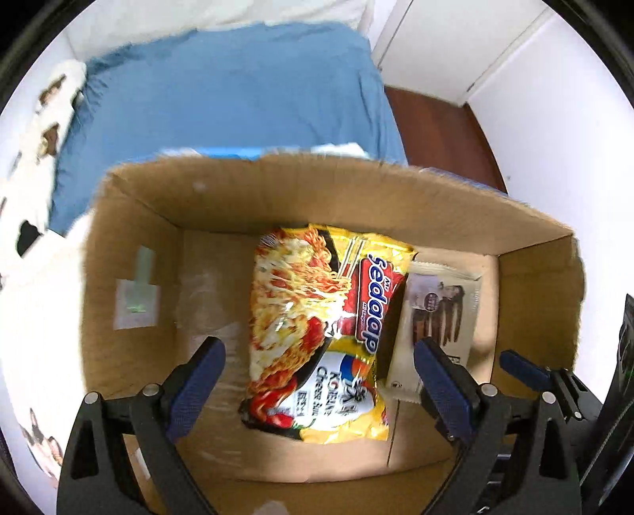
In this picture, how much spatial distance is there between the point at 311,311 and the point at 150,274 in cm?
11.4

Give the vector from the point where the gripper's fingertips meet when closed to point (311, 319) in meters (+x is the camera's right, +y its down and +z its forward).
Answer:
(-0.005, -0.001, 0.026)

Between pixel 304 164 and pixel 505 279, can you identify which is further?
pixel 505 279

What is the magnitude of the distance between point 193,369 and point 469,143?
1962 mm

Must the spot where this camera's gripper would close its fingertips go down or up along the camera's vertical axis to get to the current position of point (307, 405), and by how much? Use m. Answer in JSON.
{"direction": "down", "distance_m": 0.063}

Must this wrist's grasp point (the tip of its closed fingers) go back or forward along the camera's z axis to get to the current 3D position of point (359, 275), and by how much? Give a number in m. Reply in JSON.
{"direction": "forward", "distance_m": 0.036}

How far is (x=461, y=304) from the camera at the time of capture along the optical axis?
0.519ft

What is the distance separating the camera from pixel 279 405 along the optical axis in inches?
6.00

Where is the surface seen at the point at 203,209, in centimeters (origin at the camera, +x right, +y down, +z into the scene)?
(-7.4, -3.8, 14.0)

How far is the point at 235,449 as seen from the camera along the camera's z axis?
0.172 m

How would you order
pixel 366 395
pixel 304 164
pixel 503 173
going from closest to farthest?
pixel 304 164
pixel 366 395
pixel 503 173

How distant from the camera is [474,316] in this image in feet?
0.508

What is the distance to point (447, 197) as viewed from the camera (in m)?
0.113

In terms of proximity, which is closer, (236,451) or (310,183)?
(310,183)

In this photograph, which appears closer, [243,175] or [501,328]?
[243,175]

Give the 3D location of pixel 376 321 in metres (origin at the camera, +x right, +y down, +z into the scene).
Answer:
(0.039, 0.036, 0.161)

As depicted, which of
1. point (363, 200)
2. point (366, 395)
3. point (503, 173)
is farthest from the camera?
point (503, 173)

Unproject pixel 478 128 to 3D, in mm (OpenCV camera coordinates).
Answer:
(1245, -1103, 1361)

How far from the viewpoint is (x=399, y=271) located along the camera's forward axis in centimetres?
17.9

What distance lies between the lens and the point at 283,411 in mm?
154

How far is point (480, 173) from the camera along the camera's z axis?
4.345 feet

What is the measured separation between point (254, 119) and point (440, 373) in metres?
0.723

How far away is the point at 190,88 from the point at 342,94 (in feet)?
1.693

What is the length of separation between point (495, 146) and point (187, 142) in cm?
190.3

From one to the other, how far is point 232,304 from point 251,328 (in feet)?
0.149

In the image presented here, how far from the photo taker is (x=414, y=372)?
0.169 meters

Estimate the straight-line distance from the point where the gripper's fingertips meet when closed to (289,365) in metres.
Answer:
0.041
